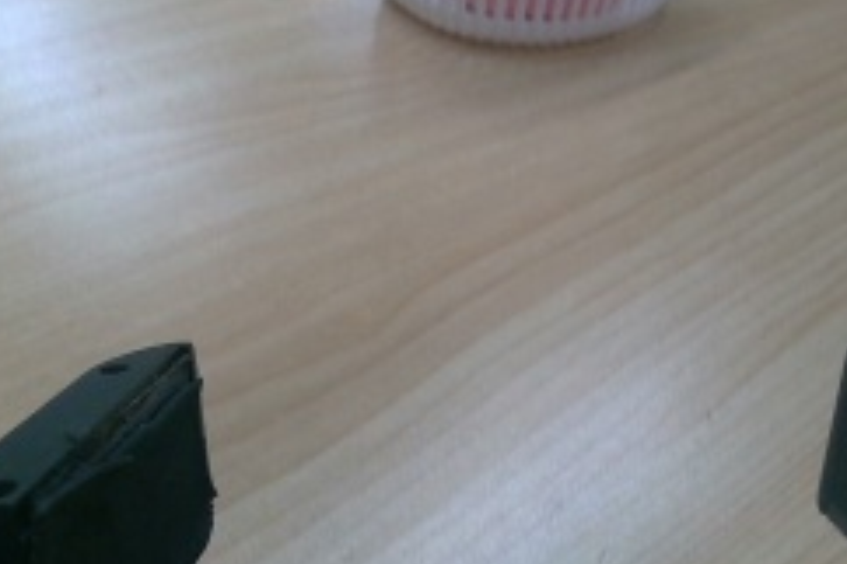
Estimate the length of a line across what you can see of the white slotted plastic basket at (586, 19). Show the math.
Physical size ≈ 9.3 cm
Opposite edges: (411, 10), (652, 10)
Size in pixels = 652 - 411 = 241 px
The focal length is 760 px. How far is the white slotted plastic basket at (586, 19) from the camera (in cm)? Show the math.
Distance = focal length × physical size / size in pixels = 760 × 9.3 / 241 = 29.3 cm
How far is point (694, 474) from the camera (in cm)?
18.1
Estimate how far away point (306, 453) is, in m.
0.175
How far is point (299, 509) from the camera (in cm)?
16.7
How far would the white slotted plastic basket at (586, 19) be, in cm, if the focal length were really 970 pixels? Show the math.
Distance = focal length × physical size / size in pixels = 970 × 9.3 / 241 = 37.4 cm
